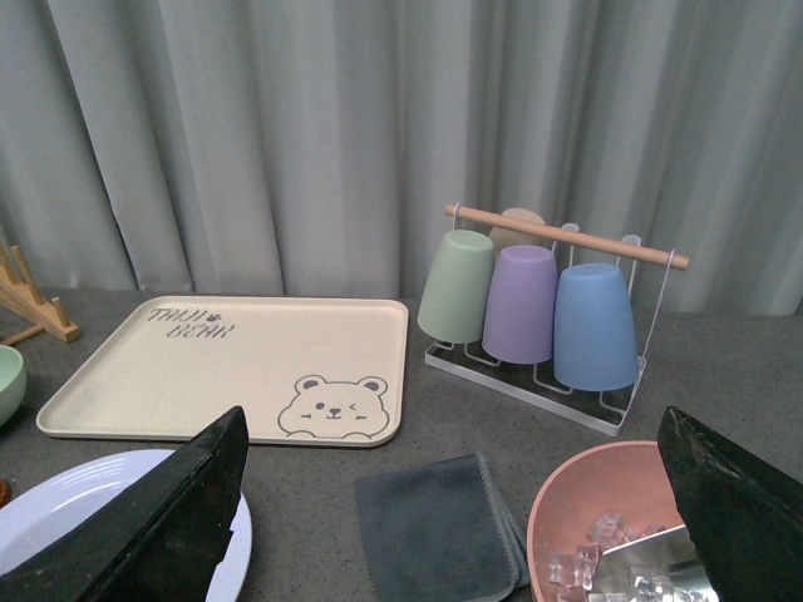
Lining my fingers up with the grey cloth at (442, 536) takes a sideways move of 2.3 cm to the right.
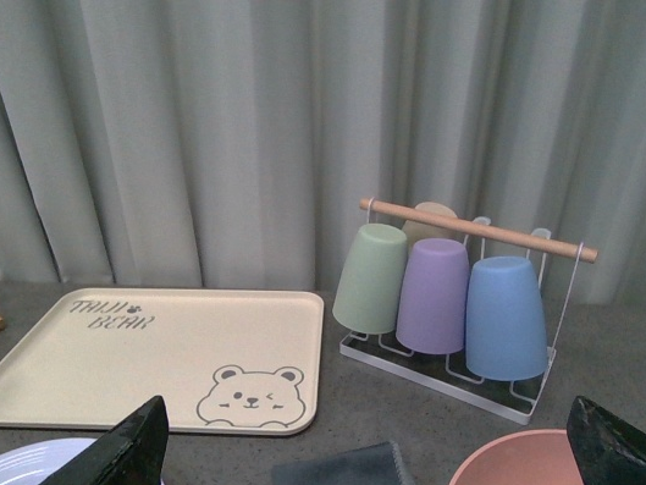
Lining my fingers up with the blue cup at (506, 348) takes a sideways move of 16.7 cm to the right.
